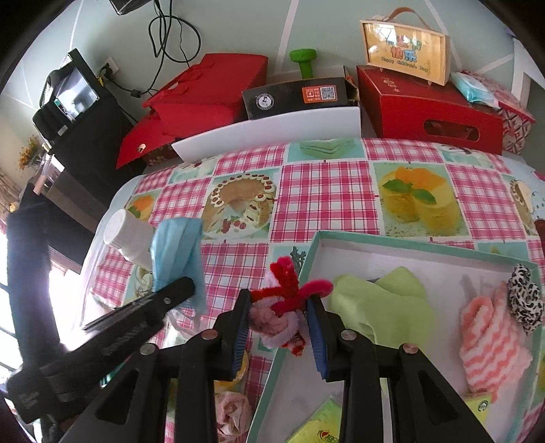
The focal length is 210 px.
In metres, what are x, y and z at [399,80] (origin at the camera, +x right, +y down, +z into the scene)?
(0.268, -0.347, 0.295)

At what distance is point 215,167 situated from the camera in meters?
0.34

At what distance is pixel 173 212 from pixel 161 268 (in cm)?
20.7

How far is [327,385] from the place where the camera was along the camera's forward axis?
0.484 ft

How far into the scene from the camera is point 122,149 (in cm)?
50.5

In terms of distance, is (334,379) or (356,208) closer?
(334,379)

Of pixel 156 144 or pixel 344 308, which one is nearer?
pixel 344 308

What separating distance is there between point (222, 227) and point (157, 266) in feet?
0.44

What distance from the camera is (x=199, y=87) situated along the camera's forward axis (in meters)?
0.34

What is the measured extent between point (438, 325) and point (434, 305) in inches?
0.84

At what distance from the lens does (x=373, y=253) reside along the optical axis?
194 mm

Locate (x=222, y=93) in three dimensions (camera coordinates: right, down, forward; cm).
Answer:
(-10.5, -28.9, 32.7)

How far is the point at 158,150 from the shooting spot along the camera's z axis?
22.54 inches

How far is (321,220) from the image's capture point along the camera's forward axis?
0.23 meters

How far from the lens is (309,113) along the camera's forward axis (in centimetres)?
30.6

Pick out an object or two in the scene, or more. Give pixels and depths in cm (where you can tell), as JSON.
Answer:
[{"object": "green cloth", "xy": [382, 307], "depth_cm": 12.9}, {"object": "teal-edged white box", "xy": [409, 245], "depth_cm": 16.7}, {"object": "white board", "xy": [269, 135], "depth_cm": 35.3}, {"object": "pink striped sock", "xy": [491, 344]}, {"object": "leopard scrunchie", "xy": [525, 298]}, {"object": "black box", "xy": [296, 97], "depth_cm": 29.4}]

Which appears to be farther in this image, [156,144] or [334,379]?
[156,144]

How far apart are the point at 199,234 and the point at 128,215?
114 mm
